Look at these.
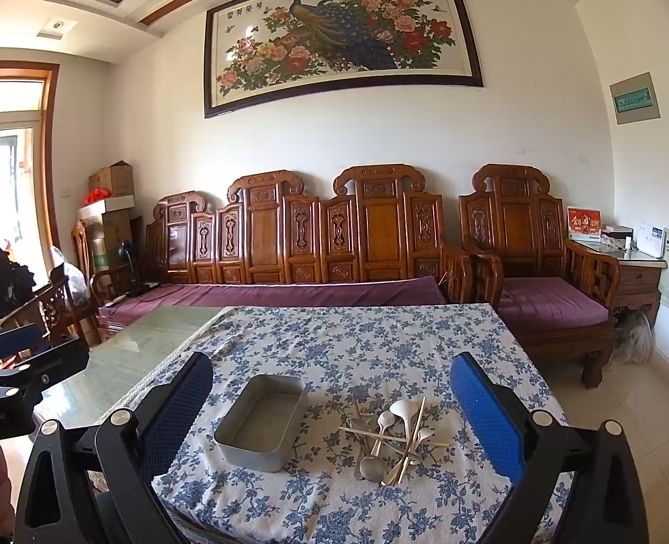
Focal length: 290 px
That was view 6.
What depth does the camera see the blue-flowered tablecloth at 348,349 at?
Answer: Approximately 76.3 centimetres.
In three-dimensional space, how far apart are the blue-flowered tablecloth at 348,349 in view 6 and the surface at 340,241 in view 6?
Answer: Approximately 97.6 centimetres.
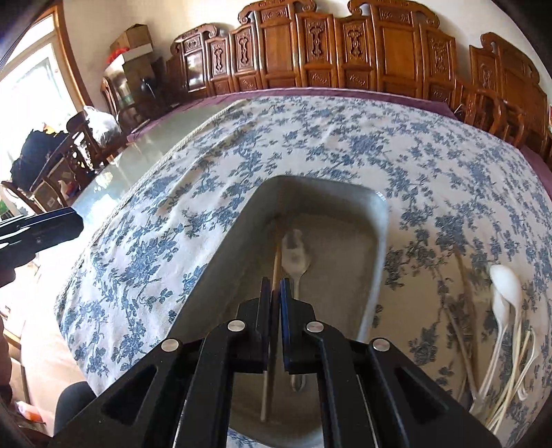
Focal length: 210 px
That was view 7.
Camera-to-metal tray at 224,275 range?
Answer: Approximately 17.4 centimetres.
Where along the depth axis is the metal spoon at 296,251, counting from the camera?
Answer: Approximately 20.7 centimetres.
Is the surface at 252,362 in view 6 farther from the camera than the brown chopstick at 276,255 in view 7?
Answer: Yes.
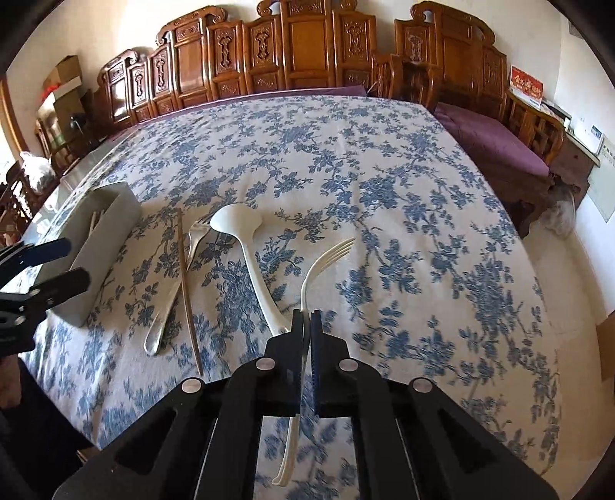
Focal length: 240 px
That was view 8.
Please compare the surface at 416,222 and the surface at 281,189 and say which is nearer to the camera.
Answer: The surface at 416,222.
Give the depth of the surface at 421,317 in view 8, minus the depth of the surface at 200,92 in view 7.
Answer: -114.6 centimetres.
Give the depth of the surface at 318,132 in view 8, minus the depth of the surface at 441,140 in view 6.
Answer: -112.1 centimetres.
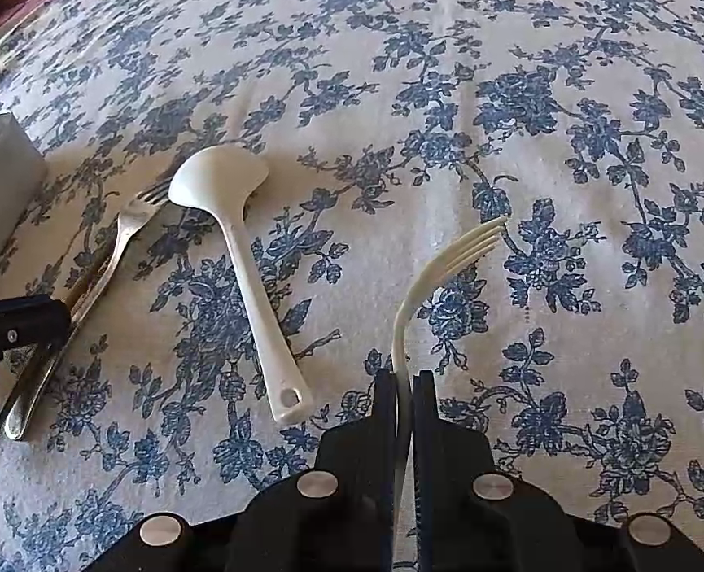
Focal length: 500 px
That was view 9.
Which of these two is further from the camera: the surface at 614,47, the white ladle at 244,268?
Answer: The surface at 614,47.
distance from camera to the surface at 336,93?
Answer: Approximately 29.2 centimetres.
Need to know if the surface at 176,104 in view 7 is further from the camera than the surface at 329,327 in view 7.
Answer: Yes.
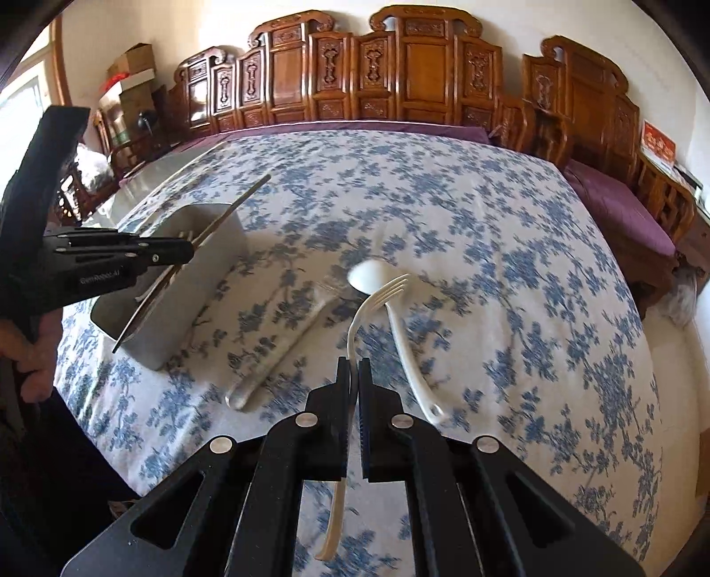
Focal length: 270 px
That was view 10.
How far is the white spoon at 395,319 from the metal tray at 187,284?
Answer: Approximately 20.1 centimetres.
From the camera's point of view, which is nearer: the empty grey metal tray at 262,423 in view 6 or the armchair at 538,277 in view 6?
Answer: The empty grey metal tray.
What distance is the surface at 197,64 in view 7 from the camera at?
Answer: Approximately 117.1 centimetres.
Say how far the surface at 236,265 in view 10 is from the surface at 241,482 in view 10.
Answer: Approximately 27.9 centimetres.
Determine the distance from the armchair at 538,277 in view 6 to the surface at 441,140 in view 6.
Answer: Approximately 98.1 centimetres.
